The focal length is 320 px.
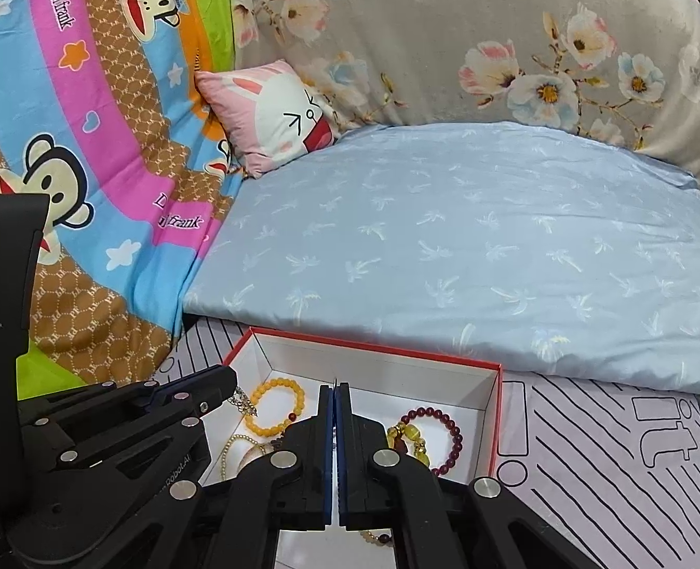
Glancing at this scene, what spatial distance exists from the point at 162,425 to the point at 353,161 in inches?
28.99

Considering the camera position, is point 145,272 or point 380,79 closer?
point 145,272

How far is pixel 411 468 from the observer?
0.07 metres

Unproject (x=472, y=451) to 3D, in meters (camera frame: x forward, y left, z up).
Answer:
(0.222, -0.102, -0.132)

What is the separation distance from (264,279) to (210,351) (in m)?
0.12

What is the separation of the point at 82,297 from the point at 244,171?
539 millimetres

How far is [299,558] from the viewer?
6.75 inches

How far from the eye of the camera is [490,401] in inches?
9.01

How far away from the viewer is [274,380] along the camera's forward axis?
0.31 meters

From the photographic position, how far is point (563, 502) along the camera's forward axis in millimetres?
165

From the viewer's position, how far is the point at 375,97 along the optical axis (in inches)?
34.44

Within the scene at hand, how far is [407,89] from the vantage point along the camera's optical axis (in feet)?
2.70

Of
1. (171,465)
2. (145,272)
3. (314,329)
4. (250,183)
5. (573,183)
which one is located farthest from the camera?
(250,183)

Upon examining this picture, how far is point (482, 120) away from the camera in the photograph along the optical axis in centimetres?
82.2

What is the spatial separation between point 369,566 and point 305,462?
175 millimetres

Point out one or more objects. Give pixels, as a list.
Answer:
- dark red bead bracelet (437, 437)
- thin silver chain (243, 401)
- pale pearl string (227, 446)

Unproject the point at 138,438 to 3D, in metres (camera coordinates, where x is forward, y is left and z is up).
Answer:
(0.080, 0.070, -0.049)

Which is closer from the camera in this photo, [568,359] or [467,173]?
[568,359]
